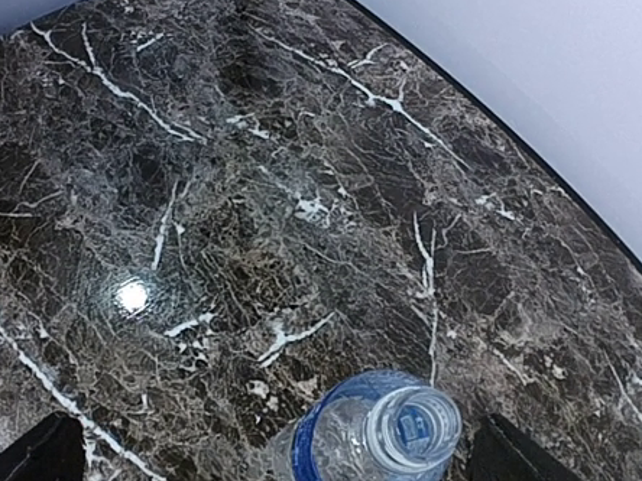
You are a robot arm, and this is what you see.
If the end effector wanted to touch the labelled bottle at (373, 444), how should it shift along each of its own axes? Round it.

Using the gripper's own axes, the move from the fingertips to the labelled bottle at (373, 444) is 0.03 metres to the right, 0.05 metres down and 0.04 metres forward.

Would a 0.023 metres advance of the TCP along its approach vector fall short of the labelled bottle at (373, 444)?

yes

